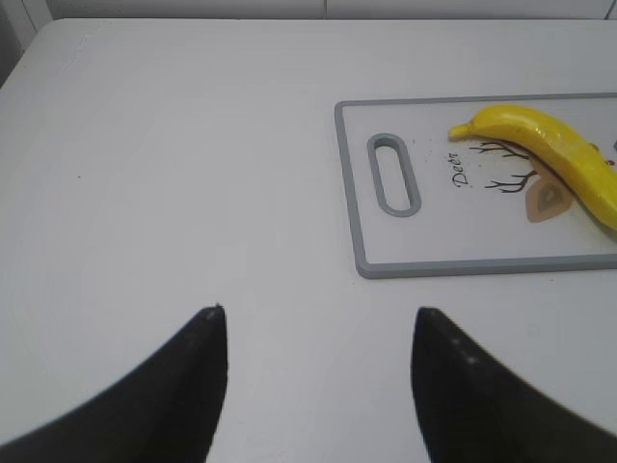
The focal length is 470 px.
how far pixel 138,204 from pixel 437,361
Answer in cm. approximately 39.3 cm
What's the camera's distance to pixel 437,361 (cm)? approximately 10.0 cm
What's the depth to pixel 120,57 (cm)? approximately 59.5 cm
